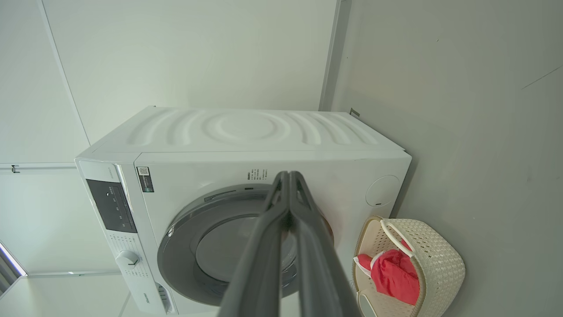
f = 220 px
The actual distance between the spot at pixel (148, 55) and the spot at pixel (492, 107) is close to 87.1 cm.
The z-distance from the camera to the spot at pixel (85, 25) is 62.7 cm.
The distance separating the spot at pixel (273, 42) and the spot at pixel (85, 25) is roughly 58.1 cm.
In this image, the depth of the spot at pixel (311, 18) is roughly 72.7 cm.
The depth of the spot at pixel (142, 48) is 67.8 cm.
